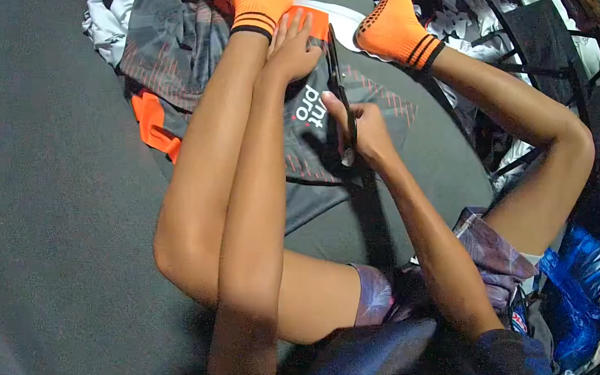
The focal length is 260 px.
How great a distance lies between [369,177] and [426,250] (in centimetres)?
14.9

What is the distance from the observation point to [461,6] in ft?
2.295

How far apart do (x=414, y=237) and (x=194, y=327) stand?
300 mm

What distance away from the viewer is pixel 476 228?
1.217 ft

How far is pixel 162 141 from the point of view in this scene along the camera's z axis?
38.7cm

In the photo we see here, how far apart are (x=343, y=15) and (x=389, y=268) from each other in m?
0.456

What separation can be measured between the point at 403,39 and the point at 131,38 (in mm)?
496

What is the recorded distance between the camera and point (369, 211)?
0.400 metres

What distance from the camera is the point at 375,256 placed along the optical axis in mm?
409

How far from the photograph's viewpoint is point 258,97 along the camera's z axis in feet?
1.011

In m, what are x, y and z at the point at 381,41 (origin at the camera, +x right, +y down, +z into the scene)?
(0.130, -0.238, 0.350)

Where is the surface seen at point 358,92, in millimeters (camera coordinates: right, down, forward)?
(93, -153, 380)

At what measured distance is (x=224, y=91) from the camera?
12.09 inches

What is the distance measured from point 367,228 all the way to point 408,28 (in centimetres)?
34.6

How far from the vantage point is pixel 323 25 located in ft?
1.223

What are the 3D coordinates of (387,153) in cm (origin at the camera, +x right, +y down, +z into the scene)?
(11.2, -4.4, 31.1)

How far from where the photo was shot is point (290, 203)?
404 mm
